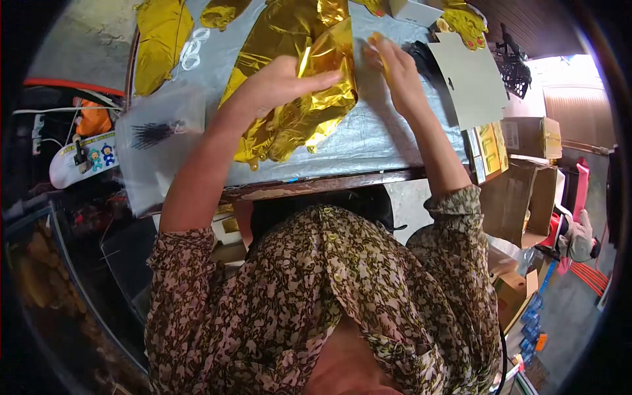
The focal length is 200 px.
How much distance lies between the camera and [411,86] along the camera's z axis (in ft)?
0.73

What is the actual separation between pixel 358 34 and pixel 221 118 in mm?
308

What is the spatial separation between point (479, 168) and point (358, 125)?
0.958ft

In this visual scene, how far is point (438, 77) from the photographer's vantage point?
0.31 meters

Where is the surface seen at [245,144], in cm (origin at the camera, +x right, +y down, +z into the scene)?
(-11.5, -9.1, 33.3)

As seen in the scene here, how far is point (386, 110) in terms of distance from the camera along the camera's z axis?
0.33 meters

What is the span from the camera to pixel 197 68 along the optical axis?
0.29 meters

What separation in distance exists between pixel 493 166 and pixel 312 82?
0.45 meters

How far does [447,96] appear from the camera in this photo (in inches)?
12.52

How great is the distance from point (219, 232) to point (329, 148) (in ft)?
2.96

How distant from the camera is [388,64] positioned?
0.23 metres

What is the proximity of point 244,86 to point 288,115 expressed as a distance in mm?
88

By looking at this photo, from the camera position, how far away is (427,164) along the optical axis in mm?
290

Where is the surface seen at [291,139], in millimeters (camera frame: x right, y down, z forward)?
(-32, -94, 322)

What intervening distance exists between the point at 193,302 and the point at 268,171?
0.24 metres

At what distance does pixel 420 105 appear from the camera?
226 millimetres

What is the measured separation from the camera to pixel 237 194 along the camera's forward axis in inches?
13.35

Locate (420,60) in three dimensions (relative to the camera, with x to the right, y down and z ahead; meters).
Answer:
(0.223, -0.279, 0.301)
